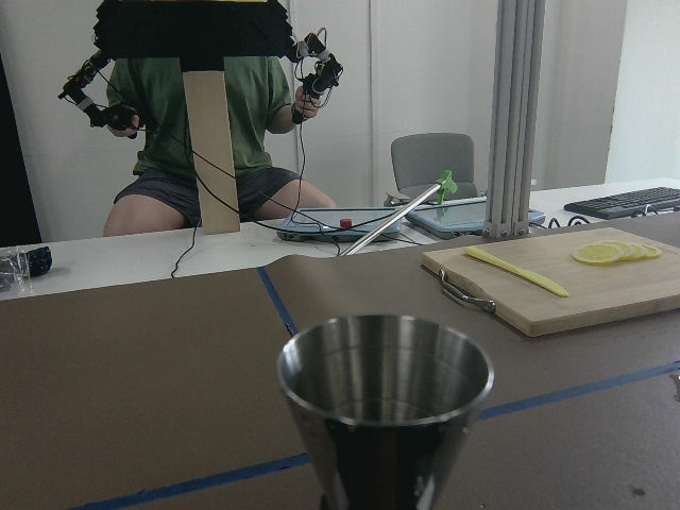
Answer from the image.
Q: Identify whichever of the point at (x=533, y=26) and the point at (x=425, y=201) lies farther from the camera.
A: The point at (x=425, y=201)
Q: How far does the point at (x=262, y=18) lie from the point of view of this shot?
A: 1158 millimeters
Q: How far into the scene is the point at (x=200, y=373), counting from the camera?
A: 436 millimeters
